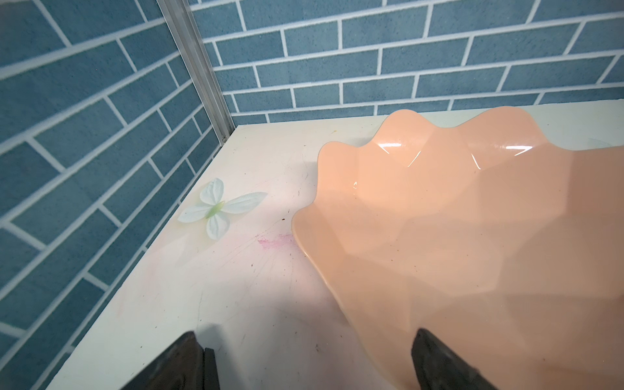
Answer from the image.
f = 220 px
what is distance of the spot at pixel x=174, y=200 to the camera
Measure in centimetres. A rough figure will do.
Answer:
about 36 cm
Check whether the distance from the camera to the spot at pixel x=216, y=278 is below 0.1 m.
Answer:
no
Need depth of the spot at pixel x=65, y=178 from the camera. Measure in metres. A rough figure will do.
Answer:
about 0.23 m
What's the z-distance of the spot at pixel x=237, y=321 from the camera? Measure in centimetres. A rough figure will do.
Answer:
about 18 cm
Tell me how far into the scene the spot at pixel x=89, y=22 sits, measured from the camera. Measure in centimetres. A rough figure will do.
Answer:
about 24 cm
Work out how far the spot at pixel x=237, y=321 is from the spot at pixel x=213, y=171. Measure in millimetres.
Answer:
about 232 mm
